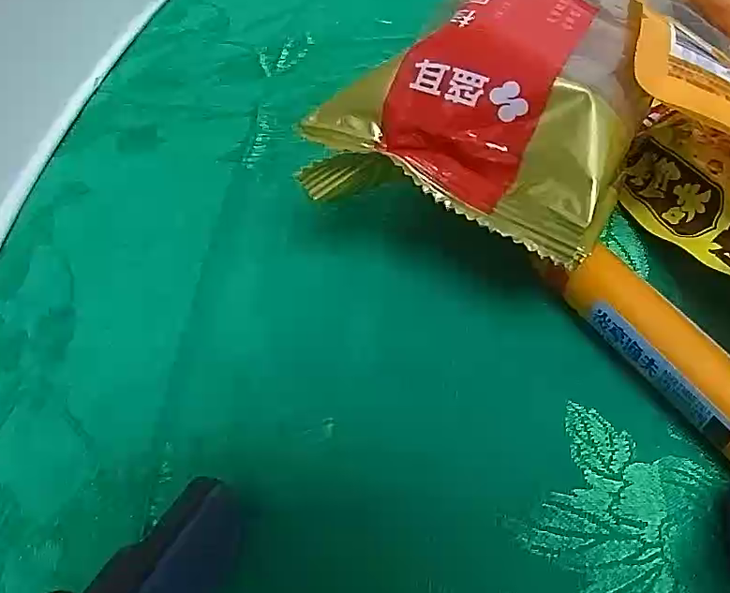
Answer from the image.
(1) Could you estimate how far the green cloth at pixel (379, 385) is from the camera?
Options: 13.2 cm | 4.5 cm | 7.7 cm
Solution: 13.2 cm
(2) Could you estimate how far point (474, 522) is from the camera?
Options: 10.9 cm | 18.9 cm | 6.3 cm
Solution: 10.9 cm
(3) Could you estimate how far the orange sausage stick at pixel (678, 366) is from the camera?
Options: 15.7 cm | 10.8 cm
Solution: 10.8 cm
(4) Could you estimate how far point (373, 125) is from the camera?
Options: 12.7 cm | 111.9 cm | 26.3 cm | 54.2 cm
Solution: 12.7 cm
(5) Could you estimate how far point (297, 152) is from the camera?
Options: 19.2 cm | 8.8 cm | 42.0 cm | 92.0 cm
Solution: 19.2 cm
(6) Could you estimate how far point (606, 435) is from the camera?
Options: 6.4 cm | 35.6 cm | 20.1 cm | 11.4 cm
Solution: 11.4 cm
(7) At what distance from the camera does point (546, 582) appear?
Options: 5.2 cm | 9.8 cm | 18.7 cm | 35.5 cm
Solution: 9.8 cm
